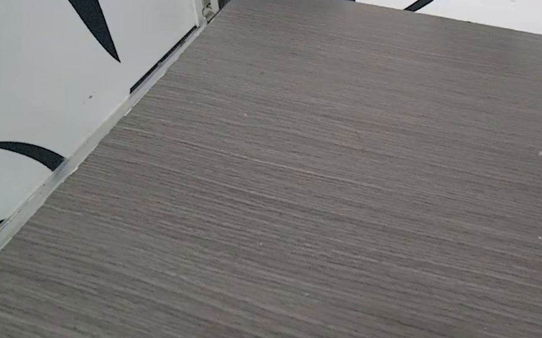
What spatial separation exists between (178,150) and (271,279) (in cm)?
10.9

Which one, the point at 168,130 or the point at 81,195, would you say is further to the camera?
the point at 168,130

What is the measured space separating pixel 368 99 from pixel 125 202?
175mm

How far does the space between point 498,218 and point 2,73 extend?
0.321 m

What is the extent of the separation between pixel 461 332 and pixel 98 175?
0.711 feet

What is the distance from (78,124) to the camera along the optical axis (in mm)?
361

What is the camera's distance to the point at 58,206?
9.59 inches

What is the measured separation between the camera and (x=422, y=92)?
0.298 m

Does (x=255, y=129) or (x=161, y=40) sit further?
(x=161, y=40)

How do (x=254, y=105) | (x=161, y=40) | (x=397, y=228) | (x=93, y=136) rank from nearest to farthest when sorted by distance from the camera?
(x=397, y=228) < (x=254, y=105) < (x=93, y=136) < (x=161, y=40)

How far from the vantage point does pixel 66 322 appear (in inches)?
7.66

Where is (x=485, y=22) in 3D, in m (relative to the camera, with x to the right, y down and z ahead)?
(0.216, -0.136, 0.392)

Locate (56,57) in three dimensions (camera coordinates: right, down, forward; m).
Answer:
(-0.153, -0.075, 0.332)

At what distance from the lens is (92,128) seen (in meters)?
0.377

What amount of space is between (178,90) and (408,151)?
0.170 m

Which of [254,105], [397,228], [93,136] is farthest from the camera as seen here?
[93,136]

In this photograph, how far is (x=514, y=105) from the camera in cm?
28.1

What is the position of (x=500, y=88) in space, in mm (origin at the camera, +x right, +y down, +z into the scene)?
(177, -57, 295)

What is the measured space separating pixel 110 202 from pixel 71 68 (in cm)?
14.9

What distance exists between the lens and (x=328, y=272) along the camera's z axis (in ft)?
0.653

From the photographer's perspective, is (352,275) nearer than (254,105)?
Yes

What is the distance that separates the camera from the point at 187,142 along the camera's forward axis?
10.79 inches

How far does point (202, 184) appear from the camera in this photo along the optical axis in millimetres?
248
